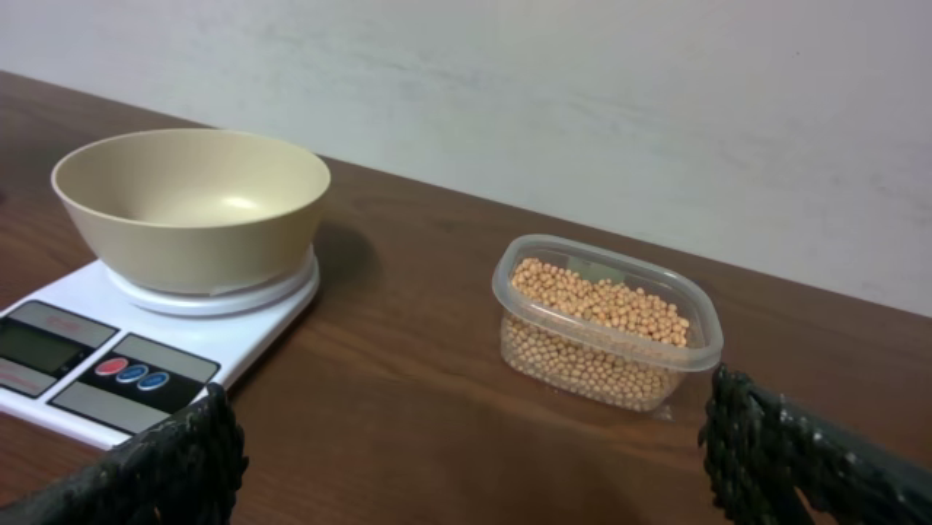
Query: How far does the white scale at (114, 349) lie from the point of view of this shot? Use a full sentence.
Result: The camera is separated from the white scale by 284 millimeters.
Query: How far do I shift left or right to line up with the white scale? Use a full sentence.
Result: The arm's lateral step to align the jaws with the white scale is 211 millimeters left.
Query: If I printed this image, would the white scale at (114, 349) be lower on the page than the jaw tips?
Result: No.
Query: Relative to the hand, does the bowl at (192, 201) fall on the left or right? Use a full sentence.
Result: The bowl at (192, 201) lies to the gripper's left.
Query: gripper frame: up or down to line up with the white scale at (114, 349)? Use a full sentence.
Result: For pointing at the white scale at (114, 349), the required vertical shift in the gripper frame is down.
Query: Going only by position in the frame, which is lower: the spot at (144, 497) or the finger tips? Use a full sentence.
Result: In the frame, the spot at (144, 497) appears lower than the finger tips.
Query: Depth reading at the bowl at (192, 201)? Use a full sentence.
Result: The distance between the lens and the bowl at (192, 201) is 390 millimeters.
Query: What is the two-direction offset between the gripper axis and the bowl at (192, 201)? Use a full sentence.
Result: Aligning the claw with the bowl at (192, 201) in the gripper's frame takes 225 millimeters left and 47 millimeters down.
